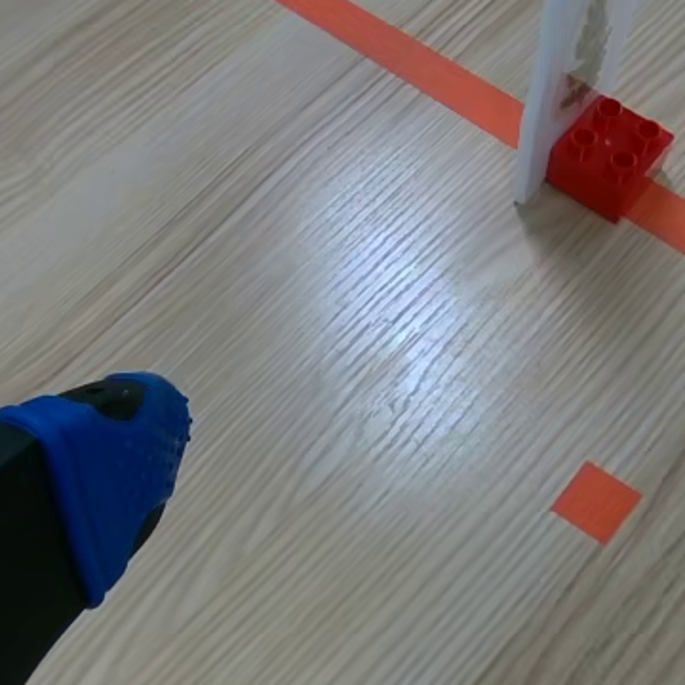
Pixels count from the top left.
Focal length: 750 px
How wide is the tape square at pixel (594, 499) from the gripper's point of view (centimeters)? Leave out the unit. 2.0
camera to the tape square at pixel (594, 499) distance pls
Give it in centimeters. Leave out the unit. 22.7
